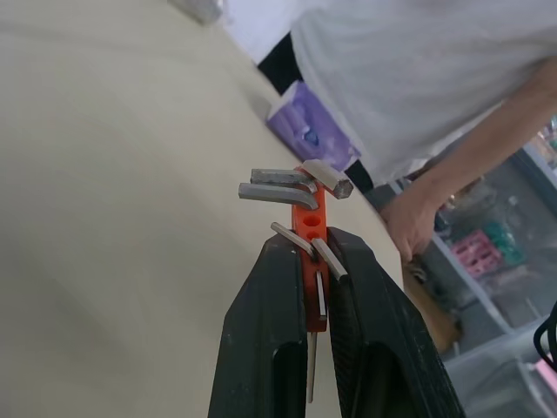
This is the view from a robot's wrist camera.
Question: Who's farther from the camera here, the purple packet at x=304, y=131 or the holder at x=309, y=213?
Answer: The purple packet is deeper.

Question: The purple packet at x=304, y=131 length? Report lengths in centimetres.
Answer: Roughly 15.0 centimetres.

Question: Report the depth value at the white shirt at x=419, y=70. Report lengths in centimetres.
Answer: Close to 64.1 centimetres.

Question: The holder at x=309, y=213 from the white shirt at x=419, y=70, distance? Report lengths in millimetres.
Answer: They're about 658 millimetres apart.

